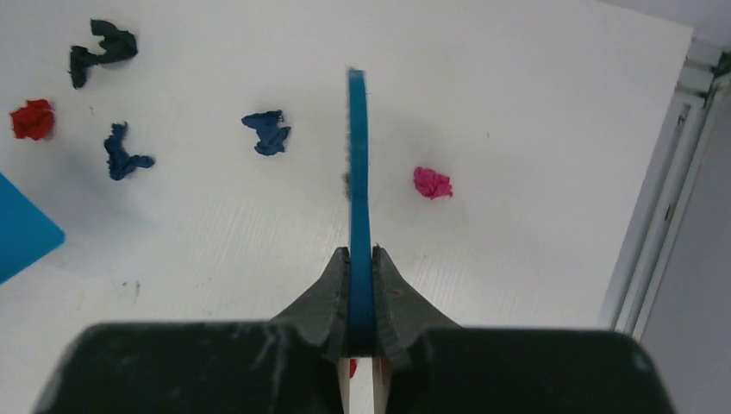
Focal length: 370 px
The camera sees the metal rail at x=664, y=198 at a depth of 0.394 m.
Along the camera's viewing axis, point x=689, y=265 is 0.384 m out.
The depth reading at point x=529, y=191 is 0.398 m.
